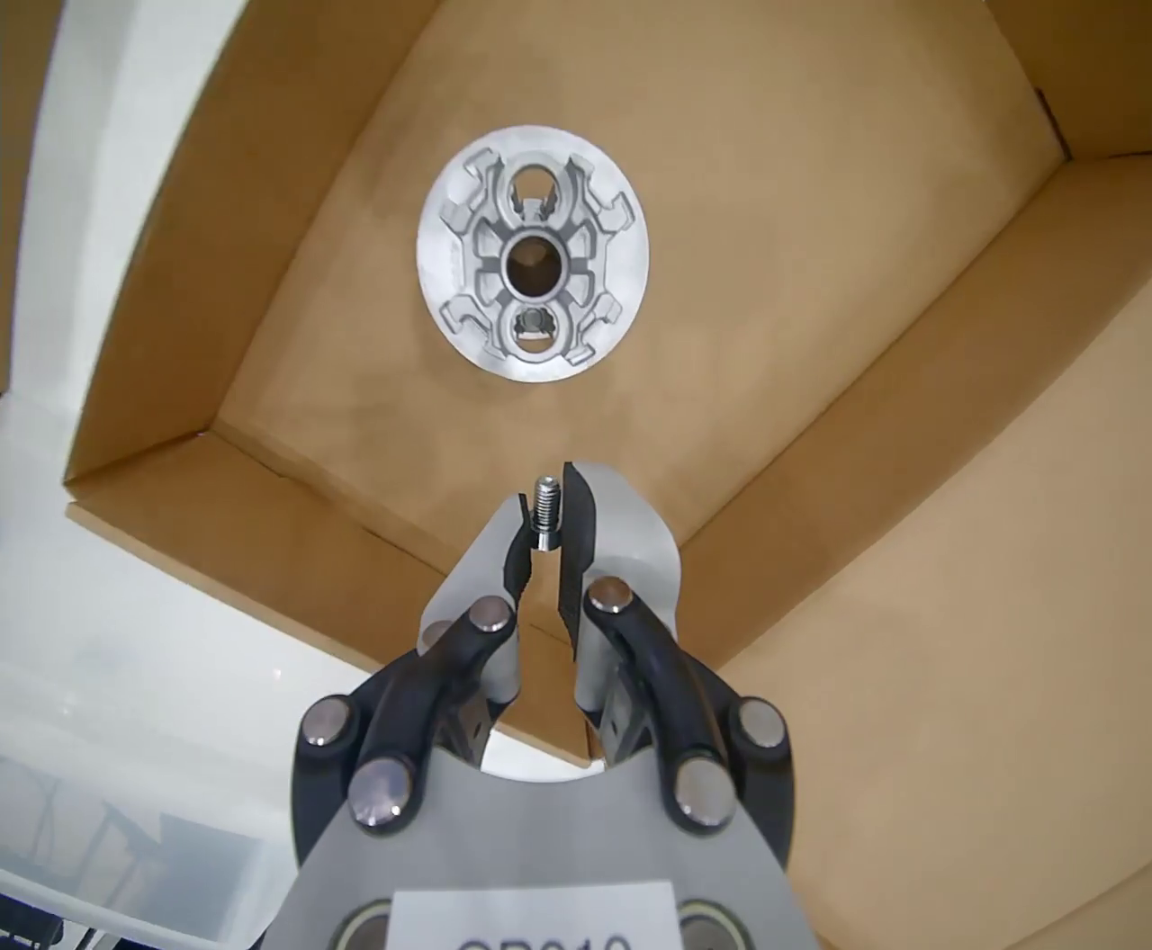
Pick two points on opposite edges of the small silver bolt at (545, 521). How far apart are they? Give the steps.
Real size ≈ 2.1 cm
Endpoints: (544, 551), (547, 476)
Size in the image = √((547 - 544)² + (551 - 476)²) = 75 px
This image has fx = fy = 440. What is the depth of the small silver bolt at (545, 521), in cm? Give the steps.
Distance from the camera = focal length × real size / size in the image = 440 × 2.1 / 75 = 12.3 cm
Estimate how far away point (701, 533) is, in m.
0.215
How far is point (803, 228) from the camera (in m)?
0.156
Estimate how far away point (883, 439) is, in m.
0.165
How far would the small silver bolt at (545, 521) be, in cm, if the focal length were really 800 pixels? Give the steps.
Distance from the camera = focal length × real size / size in the image = 800 × 2.1 / 75 = 22.4 cm
